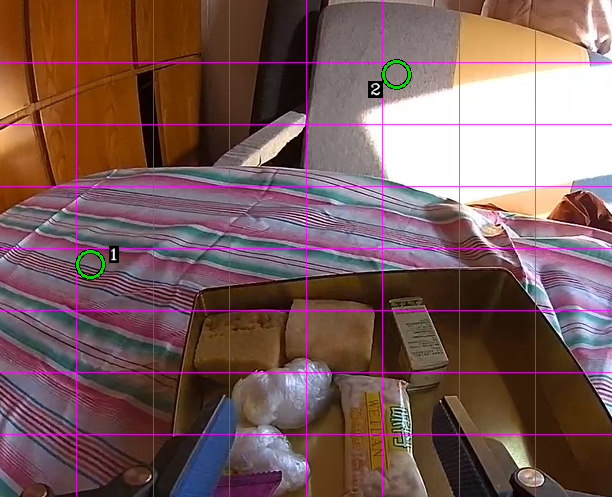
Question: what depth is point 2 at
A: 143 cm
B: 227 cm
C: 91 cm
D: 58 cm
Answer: C

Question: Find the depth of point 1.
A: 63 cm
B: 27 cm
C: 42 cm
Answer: C

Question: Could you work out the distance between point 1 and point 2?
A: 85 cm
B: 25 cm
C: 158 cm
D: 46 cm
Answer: A

